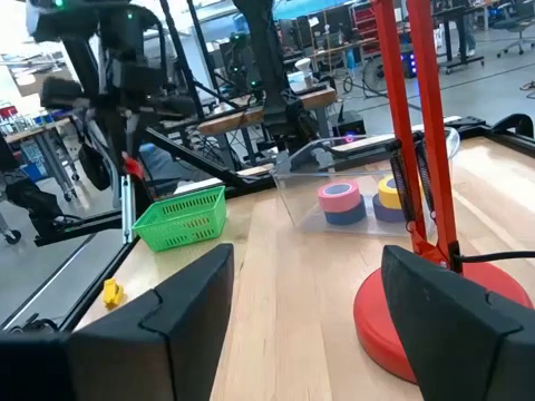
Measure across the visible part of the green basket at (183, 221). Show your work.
Physical size ~ 15.6 cm
Edge pixels: (135, 231), (226, 209)
Size in pixels = sqrt((226 - 135)**2 + (231 - 209)**2) = 94 px
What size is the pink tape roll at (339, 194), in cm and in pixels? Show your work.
Physical size ~ 5.4 cm
Edge pixels: (319, 199), (359, 193)
Size in pixels = sqrt((359 - 319)**2 + (199 - 193)**2) = 40 px
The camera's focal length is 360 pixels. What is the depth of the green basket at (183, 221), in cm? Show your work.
Distance = focal length * physical size / size in pixels = 360 * 15.6 / 94 = 59.7 cm
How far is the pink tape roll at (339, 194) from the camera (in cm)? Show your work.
Distance = focal length * physical size / size in pixels = 360 * 5.4 / 40 = 48.6 cm
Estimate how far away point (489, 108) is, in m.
3.419
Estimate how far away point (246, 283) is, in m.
0.463
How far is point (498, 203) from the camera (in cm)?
47.5
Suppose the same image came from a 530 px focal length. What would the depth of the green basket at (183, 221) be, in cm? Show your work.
Distance = focal length * physical size / size in pixels = 530 * 15.6 / 94 = 88.0 cm
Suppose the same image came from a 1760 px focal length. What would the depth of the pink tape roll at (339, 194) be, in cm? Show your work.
Distance = focal length * physical size / size in pixels = 1760 * 5.4 / 40 = 237.6 cm
